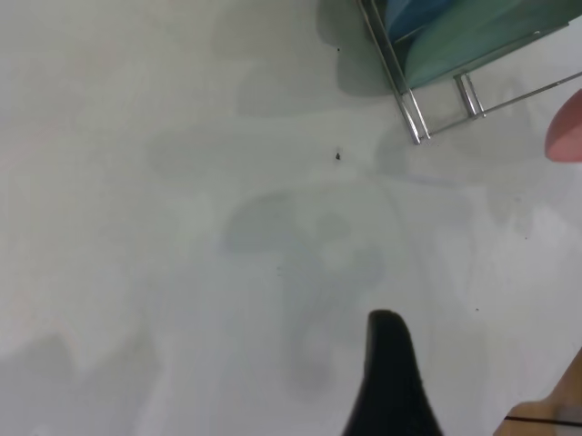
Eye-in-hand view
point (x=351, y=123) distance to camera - 41.2 cm
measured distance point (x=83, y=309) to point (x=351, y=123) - 22.8 cm
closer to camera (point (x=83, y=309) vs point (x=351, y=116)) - Point (x=83, y=309)
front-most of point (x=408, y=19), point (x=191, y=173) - Point (x=191, y=173)
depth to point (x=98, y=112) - 30.4 cm
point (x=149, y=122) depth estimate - 32.0 cm
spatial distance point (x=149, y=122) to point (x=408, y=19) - 19.5 cm
